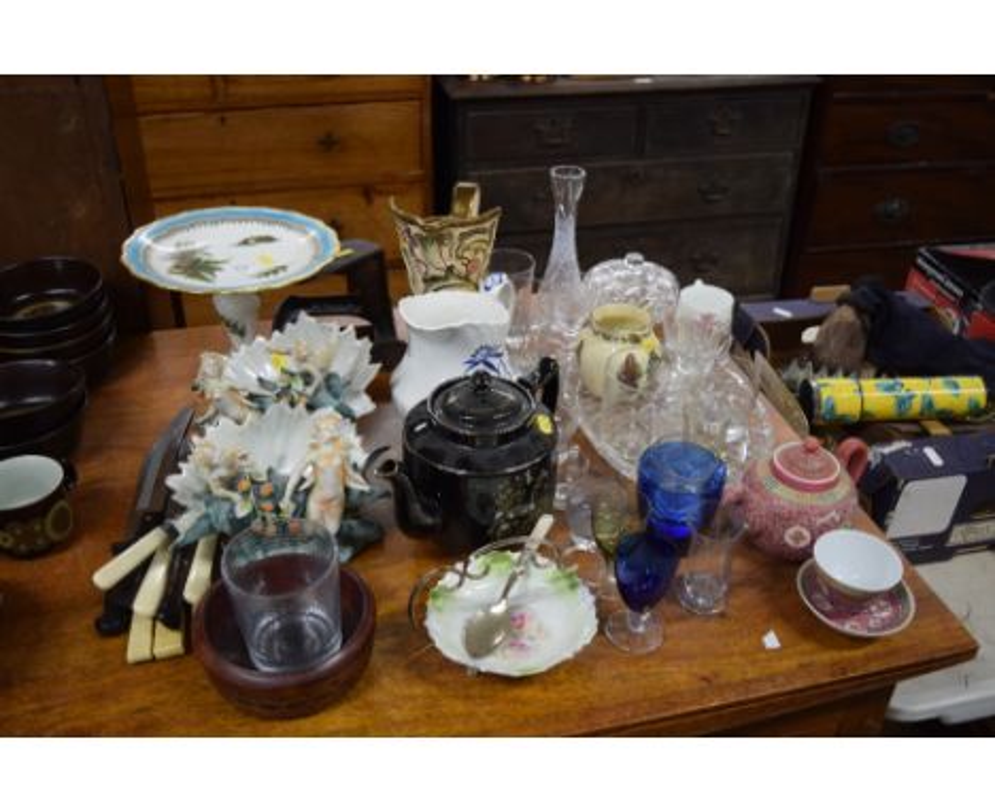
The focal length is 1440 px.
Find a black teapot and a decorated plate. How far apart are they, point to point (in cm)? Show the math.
Black teapot: at (477, 460), depth ≈ 131.1 cm
Decorated plate: at (228, 249), depth ≈ 160.7 cm
Gap in the image plane ≈ 36.1 cm
Depth gap = 160.7 - 131.1 = 29.6 cm
Straight-line distance = √(gap in the image plane² + depth gap²) = √(36.1² + 29.6²) = 46.7 cm
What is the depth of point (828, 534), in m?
1.366
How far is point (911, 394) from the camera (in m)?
1.771
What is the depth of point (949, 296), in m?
2.078
